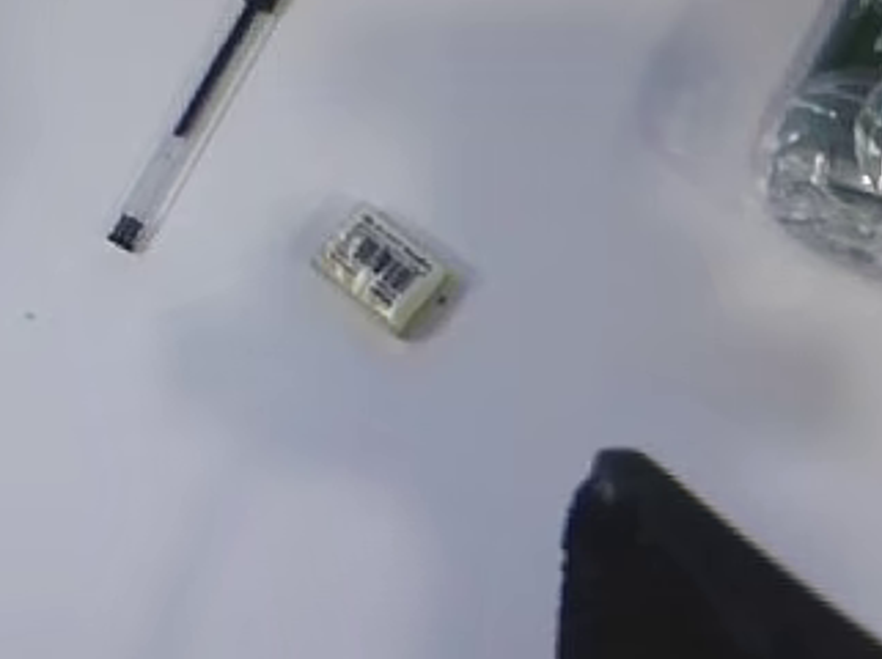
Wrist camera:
How wide is the eraser, for grasping purposes? 2.4cm
Give an estimate of the overall length of the eraser. 3.3cm
Depth estimate for the eraser, please. 35.9cm
